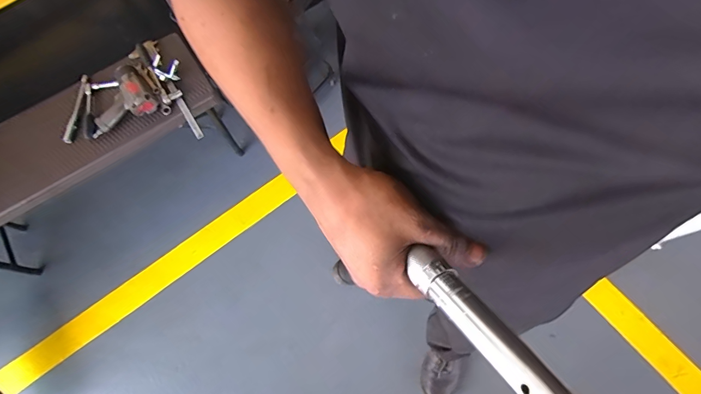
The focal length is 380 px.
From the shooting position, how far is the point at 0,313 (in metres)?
1.272

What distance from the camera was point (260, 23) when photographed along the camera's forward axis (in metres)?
0.290

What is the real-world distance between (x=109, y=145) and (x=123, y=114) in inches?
3.86

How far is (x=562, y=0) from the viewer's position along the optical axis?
0.507 feet

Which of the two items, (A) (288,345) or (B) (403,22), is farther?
(A) (288,345)

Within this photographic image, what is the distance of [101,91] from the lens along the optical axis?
1.176 metres

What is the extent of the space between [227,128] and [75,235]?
0.713 metres

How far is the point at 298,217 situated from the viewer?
1.425 metres

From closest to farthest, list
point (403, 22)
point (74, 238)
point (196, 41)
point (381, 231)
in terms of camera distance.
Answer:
point (403, 22) → point (381, 231) → point (196, 41) → point (74, 238)

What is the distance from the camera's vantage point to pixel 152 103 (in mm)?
1090

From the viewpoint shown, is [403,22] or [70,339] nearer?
[403,22]

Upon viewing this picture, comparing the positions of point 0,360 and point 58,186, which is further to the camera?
point 0,360

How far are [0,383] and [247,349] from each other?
2.595ft

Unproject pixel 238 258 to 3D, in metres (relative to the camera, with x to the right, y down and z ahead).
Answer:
(-0.409, 0.224, 1.380)

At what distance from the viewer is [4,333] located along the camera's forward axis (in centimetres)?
126.3

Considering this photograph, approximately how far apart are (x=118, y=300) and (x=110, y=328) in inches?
3.73

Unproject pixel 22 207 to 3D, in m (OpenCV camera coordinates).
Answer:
(-0.918, 0.028, 1.055)

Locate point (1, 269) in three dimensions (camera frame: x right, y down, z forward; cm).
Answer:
(-117.7, 24.3, 127.3)

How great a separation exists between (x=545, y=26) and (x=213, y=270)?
137.5 cm

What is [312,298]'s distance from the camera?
1.352m

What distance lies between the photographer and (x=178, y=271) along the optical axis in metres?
1.365

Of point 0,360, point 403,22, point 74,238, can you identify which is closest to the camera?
point 403,22

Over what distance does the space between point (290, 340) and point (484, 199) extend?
3.867 feet
